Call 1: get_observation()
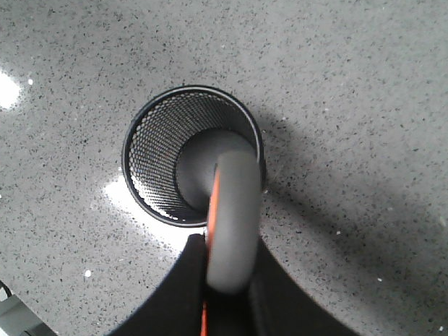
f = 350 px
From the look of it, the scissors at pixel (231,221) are 0.077 m from the camera.
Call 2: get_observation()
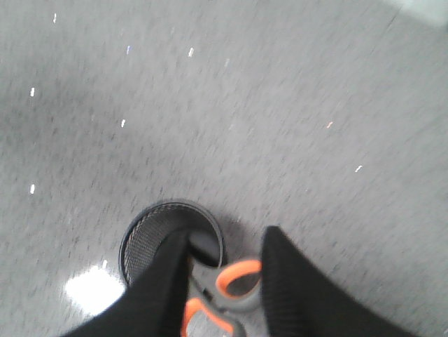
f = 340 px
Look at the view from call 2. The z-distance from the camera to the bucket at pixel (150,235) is 0.316 m.
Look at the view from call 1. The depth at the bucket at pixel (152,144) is 0.251 m.
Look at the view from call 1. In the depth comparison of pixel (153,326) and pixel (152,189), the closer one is pixel (153,326).
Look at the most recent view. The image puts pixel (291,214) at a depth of 0.384 m.
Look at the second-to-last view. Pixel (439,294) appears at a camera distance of 0.272 m.
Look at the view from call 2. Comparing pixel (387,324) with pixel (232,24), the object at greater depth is pixel (232,24).
